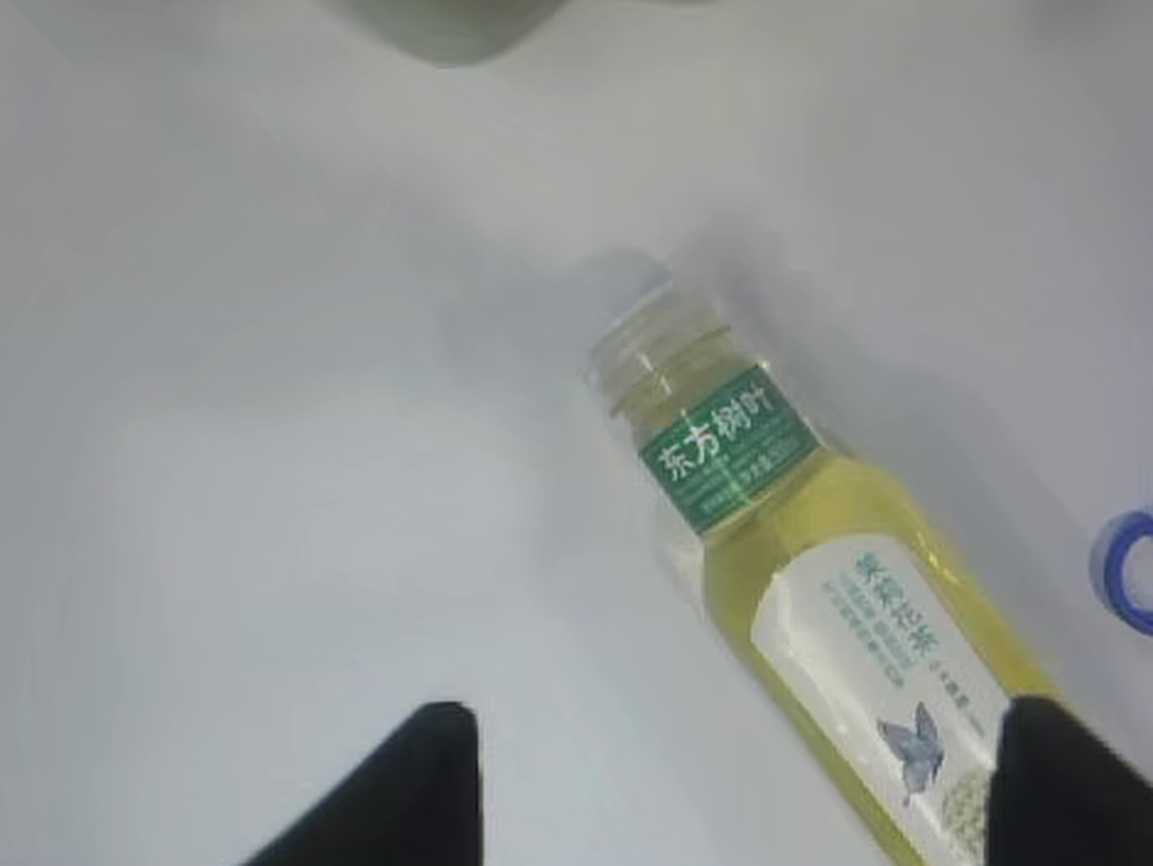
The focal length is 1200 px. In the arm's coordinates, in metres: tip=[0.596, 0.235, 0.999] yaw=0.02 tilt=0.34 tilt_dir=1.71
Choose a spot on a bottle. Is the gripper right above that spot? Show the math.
Bottle: pixel (823, 614)
Going straight down, the gripper lands at: (756, 577)
Error right in the picture ≈ 0.016 m
Error up in the picture ≈ -0.008 m
Picture right, in the arm's axes = (cos(yaw), sin(yaw)) = (cos(0.02), sin(0.02)) = (1.000, 0.020)
Picture up, in the arm's axes = (-sin(yaw), cos(yaw)) = (-0.020, 1.000)
Move = error right × picture right + error up × picture up = 0.016 × (1.000, 0.020) + (-0.008) × (-0.020, 1.000) = (0.016, -0.008) m
Target = tip + move = (0.596, 0.235) + (0.016, -0.008) = (0.612, 0.227) m
Distance to move = √(0.016² + (-0.008)²) = 0.018 m
Lined up (within 0.02 m)? 0.018 < 0.02, so yes
